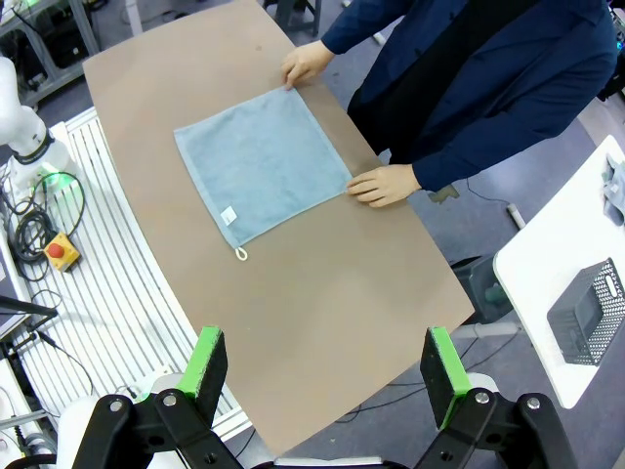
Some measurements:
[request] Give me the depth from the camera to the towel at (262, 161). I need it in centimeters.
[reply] ~83.1 cm
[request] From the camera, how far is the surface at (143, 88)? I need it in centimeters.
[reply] ~82.5 cm
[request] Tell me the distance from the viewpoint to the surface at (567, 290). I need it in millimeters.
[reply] ~903 mm
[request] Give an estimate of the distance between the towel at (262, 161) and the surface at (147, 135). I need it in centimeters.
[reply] ~30.4 cm
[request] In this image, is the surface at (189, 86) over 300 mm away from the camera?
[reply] yes
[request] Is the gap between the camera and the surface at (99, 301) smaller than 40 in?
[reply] yes
